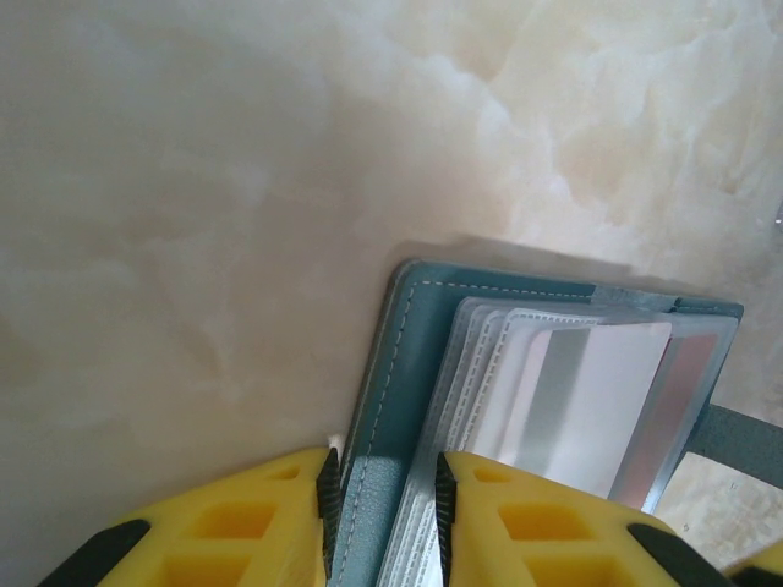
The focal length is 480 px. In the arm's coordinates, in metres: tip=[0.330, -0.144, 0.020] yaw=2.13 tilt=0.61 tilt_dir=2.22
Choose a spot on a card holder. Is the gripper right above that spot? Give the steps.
Card holder: at (394, 355)
Going straight down, the gripper lands at: (383, 468)
Gap right in the picture ≈ 0.003 m
Gap up in the picture ≈ 0.024 m
Picture right, in the arm's axes = (cos(yaw), sin(yaw)) = (cos(2.13), sin(2.13)) = (-0.531, 0.848)
Picture up, in the arm's axes = (-sin(yaw), cos(yaw)) = (-0.848, -0.531)
Move = gap right × picture right + gap up × picture up = 0.003 × (-0.531, 0.848) + 0.024 × (-0.848, -0.531) = (-0.022, -0.010) m
Target = tip + move = (0.330, -0.144) + (-0.022, -0.010) = (0.308, -0.154) m
Length of the move = √((-0.022)² + (-0.010)²) = 0.024 m
Lined up (within 0.02 m)? 0.024 ≥ 0.02, so no
